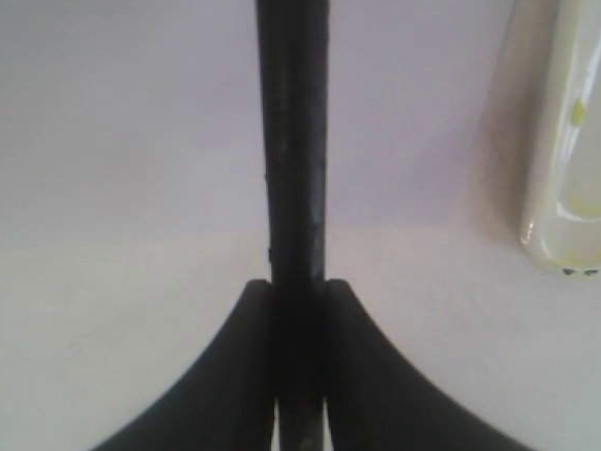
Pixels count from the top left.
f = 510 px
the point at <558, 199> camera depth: 15.2 cm.
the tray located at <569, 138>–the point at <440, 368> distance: 10.6 cm.
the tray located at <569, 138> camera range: 14.1 cm.
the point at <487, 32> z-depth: 12.3 cm.
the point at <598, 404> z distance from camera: 24.4 cm.
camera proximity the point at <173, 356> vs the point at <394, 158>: The point at <394, 158>.
